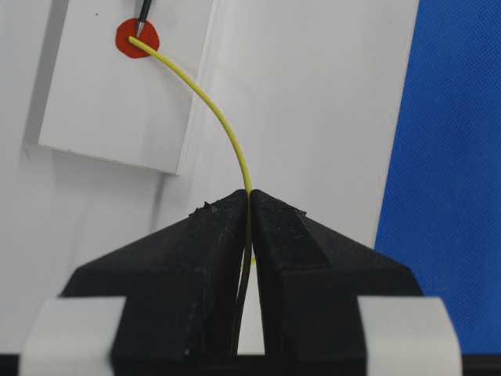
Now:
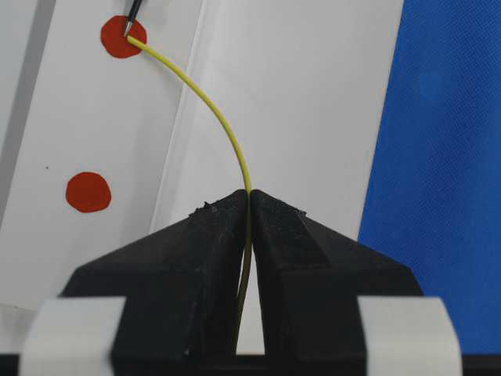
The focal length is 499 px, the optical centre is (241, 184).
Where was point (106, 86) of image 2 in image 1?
out of view
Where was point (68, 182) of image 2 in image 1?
[117, 29]
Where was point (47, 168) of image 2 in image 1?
[96, 15]
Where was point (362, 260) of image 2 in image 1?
on the gripper
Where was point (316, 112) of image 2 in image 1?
out of view
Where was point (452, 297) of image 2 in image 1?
[495, 161]
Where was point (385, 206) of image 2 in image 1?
[427, 70]
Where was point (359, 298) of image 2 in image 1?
on the gripper
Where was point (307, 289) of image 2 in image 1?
on the gripper
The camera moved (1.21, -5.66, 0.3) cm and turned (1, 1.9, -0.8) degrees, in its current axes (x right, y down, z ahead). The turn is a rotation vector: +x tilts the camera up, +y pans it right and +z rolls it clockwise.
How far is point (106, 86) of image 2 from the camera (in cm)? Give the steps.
Same point in image 1: out of view, so can't triangulate
Depth by eye: about 18.9 cm
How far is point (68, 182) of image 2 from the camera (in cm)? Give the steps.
Same point in image 1: (117, 29)
Lens distortion: small
With the camera's turn undone = (117, 29) rotated by (-1, -1.9, 0.8) degrees = (102, 35)
Parallax in y = 35 - 182 = -147 px
Pixels from centre = 35 - 184 = -149 px
Depth = (focal length * move down - pixels from centre * move ahead) / parallax = (499 * (-5.66) - (-149) * 0.3) / (-147) = (-2824.34 - (-44.7)) / (-147) = -2779.64 / (-147) = 18.9 cm
